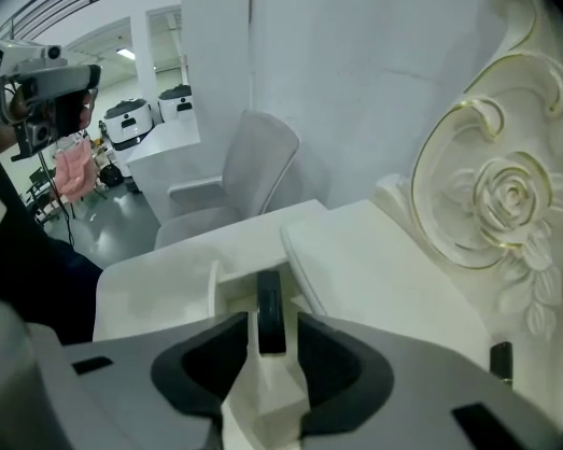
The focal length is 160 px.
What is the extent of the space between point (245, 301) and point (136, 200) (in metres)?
2.12

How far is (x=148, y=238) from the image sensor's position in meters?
1.12

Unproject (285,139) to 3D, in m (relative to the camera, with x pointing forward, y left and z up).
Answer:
(0.341, -0.011, 0.191)

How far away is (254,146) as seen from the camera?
459mm

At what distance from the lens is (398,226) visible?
0.551 feet

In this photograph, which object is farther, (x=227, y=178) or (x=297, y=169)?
(x=227, y=178)

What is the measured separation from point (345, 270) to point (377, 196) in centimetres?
11.5

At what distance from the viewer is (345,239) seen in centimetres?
15.8

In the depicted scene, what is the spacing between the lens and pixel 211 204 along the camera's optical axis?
77.8 centimetres

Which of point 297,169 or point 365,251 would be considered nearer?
point 365,251

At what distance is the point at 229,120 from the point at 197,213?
438 millimetres

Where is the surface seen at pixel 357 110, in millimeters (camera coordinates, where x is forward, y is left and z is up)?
(241, -134, 202)

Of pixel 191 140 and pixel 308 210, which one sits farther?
pixel 191 140

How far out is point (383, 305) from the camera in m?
0.11

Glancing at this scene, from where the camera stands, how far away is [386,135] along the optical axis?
212mm

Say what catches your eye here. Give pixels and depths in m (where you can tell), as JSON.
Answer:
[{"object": "slim black makeup tube", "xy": [269, 298]}, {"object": "open drawer", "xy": [212, 284], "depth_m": 0.126}]

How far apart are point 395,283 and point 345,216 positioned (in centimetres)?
8.8

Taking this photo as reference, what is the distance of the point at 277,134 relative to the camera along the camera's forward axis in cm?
36.8
